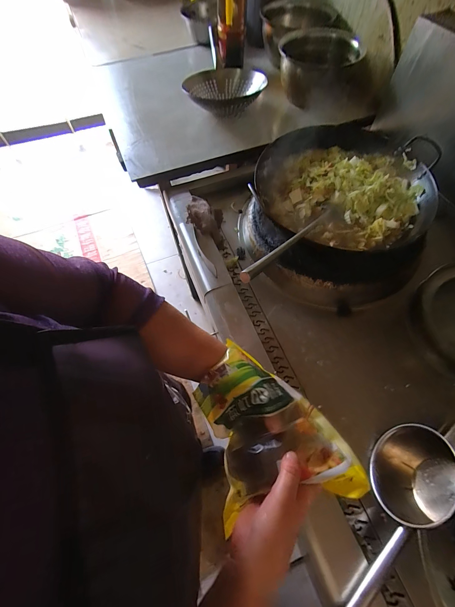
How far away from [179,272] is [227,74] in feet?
3.086

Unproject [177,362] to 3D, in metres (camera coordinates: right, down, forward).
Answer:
(-0.070, 0.082, 0.371)

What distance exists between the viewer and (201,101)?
901 mm

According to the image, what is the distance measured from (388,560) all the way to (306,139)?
901 millimetres

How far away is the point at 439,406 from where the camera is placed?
0.584 metres

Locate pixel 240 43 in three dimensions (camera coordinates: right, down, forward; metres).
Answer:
(0.054, -1.102, 1.135)

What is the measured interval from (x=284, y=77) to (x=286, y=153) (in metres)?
0.464

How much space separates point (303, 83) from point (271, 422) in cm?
109.6

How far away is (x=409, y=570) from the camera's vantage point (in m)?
0.519

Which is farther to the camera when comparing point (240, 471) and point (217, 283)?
point (217, 283)

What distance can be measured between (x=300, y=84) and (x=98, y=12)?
3.305ft

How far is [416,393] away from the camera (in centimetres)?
60.0

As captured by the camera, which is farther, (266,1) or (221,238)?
(266,1)

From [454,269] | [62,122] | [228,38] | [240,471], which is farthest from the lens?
[62,122]

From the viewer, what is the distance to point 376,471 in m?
0.540

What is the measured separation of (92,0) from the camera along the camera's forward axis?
116.2cm

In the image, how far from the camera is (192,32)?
3.942 ft

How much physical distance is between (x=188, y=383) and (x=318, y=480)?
1.069 meters

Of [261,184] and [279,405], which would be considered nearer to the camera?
[279,405]

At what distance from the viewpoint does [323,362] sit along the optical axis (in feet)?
2.092

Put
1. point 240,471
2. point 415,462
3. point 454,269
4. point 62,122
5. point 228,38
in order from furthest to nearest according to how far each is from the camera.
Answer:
point 62,122
point 228,38
point 454,269
point 415,462
point 240,471

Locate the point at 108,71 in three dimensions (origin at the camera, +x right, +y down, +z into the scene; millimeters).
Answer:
(-539, -1057, 1215)

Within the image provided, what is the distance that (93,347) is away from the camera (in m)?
0.207
